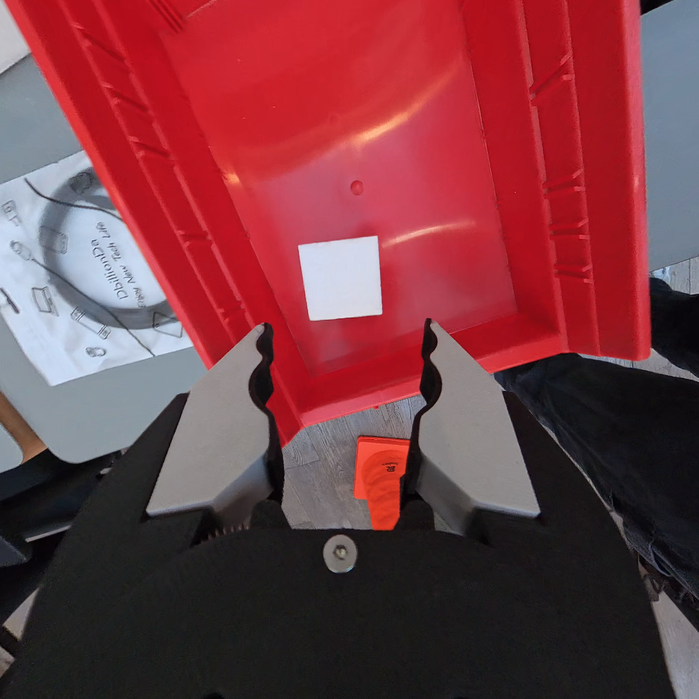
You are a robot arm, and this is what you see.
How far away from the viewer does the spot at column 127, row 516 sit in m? 0.059
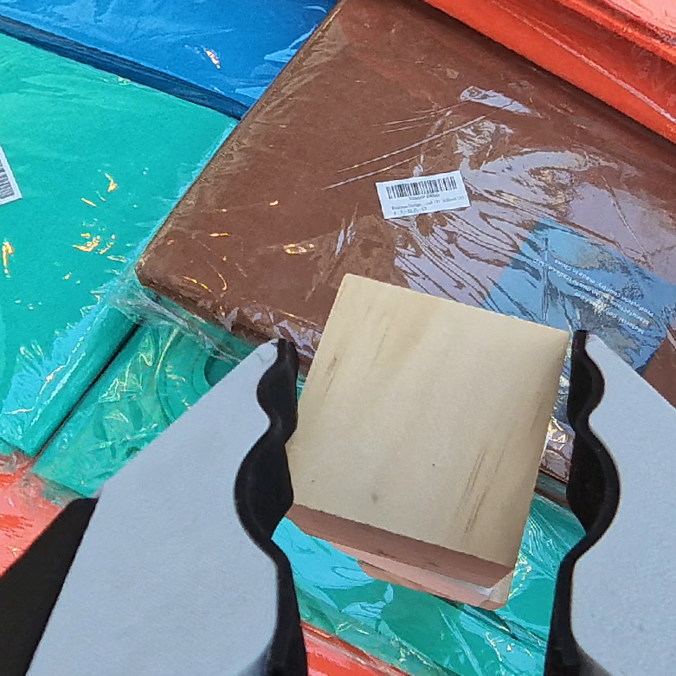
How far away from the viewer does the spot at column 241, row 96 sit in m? 0.517
